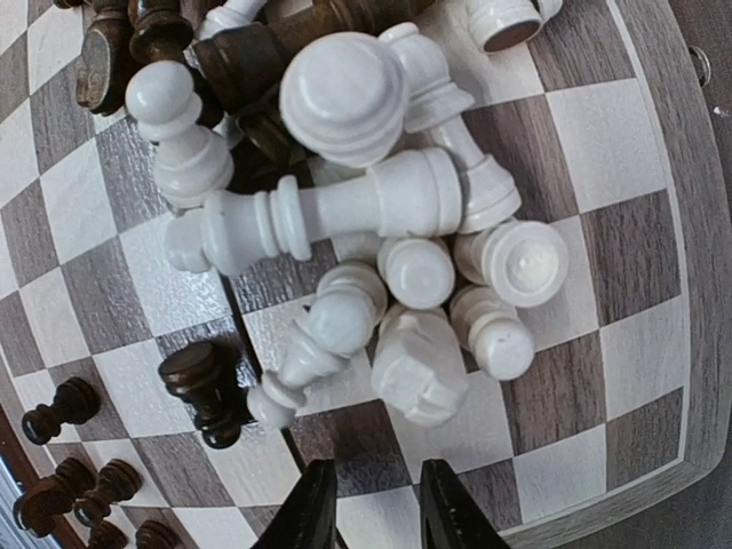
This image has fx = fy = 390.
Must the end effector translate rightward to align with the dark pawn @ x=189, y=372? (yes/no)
No.
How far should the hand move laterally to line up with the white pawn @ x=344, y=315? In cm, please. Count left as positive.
+0.6
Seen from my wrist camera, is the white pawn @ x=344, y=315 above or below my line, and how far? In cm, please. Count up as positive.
+5.4
